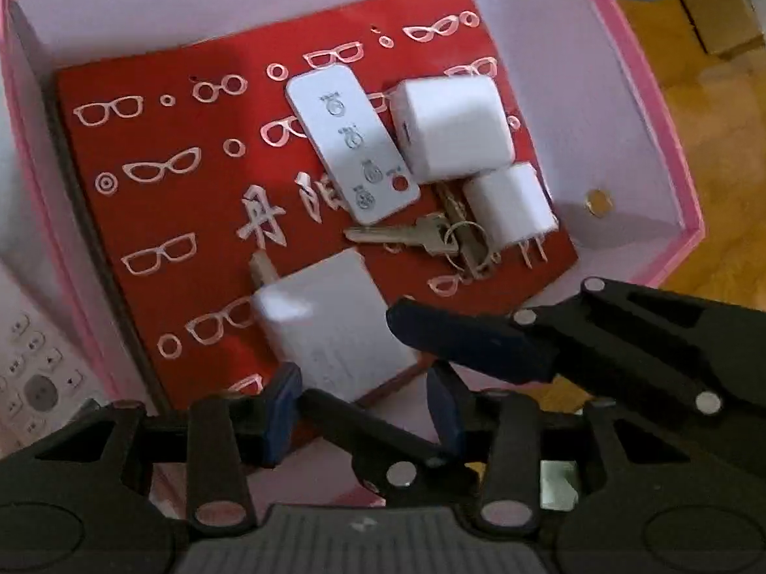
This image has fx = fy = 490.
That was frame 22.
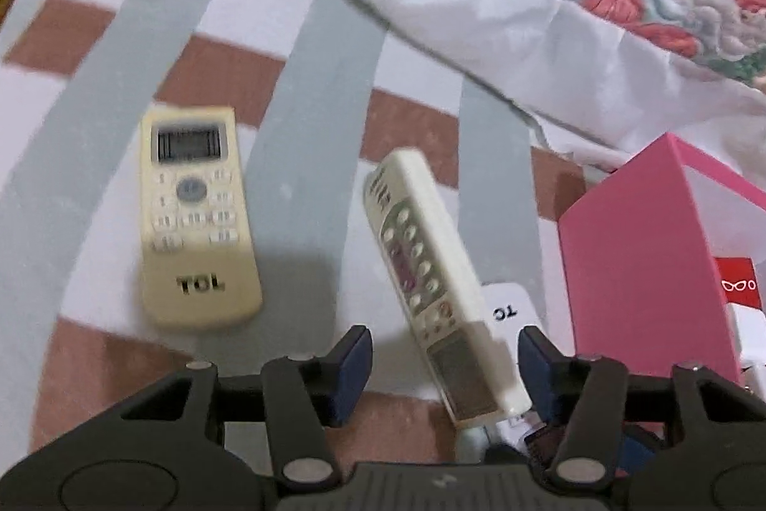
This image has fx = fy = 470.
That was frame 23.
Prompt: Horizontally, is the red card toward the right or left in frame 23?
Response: right

